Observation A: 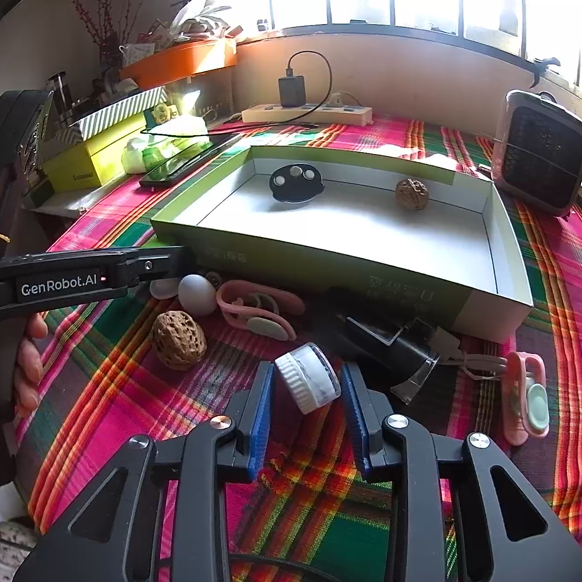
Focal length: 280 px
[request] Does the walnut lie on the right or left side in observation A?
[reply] Right
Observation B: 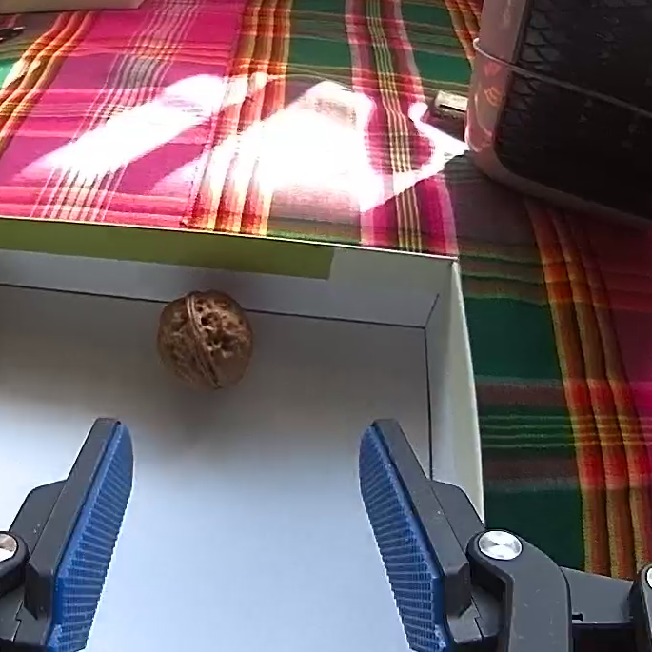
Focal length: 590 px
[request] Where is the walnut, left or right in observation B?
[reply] Left
